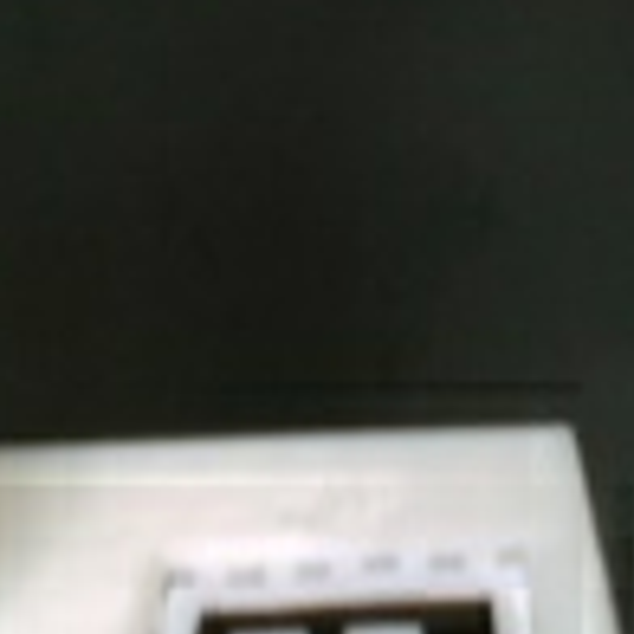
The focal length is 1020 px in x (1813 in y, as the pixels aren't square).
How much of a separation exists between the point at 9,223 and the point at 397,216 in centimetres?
4.9

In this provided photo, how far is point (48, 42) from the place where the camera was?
13.2cm

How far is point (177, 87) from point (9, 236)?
0.02m

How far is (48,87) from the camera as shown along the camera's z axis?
13.3 centimetres

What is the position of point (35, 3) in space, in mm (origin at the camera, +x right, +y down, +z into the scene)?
(-34, -22, 131)

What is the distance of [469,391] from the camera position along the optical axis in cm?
13.7

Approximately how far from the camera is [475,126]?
5.14 inches

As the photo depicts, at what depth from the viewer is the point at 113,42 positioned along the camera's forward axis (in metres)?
0.13

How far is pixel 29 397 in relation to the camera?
0.14 meters

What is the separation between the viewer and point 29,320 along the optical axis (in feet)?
0.45

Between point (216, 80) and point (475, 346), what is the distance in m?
0.04

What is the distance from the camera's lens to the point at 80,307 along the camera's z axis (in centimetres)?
13.7

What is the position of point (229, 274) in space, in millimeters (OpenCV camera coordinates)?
(-11, -3, 136)

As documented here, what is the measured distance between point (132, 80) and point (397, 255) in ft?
0.12

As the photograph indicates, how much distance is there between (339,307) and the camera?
0.445 feet

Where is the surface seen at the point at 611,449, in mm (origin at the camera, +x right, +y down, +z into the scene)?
(40, 10, 137)
